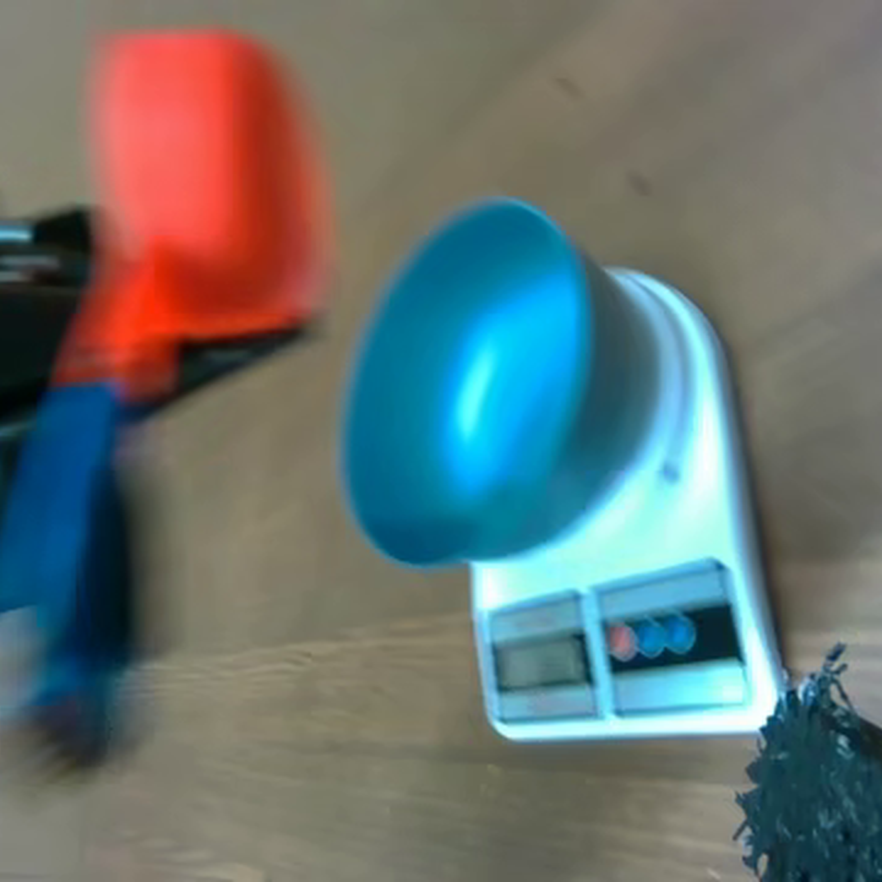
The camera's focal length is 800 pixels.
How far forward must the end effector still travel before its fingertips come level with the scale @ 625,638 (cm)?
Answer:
20.5
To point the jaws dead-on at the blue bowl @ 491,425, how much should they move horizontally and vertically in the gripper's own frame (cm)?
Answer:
right 5.5, down 9.7
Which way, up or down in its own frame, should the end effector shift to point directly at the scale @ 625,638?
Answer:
down
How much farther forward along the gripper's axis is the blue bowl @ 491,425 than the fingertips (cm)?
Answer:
31.3
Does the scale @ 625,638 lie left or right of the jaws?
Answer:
right
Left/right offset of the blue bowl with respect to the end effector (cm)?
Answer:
right 5.5
